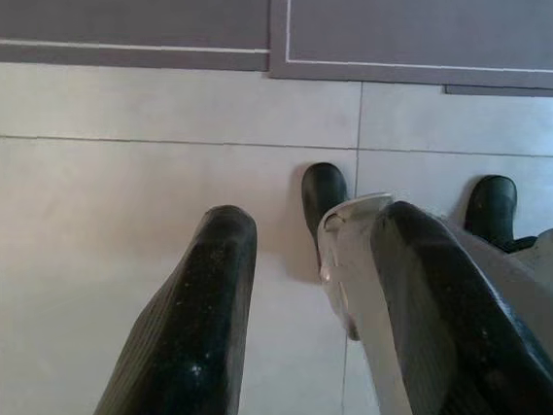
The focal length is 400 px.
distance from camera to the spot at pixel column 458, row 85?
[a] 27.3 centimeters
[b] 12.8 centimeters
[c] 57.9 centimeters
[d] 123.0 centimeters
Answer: c
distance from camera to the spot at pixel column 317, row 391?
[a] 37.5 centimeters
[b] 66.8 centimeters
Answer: b
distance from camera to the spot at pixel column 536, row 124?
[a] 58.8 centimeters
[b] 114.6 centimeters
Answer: a
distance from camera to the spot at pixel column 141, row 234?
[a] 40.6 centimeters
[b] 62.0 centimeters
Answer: b
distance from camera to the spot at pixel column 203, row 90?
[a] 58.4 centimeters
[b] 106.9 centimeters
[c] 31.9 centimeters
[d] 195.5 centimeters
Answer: a
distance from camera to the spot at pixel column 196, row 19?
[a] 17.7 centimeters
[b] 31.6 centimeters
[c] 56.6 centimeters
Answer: c
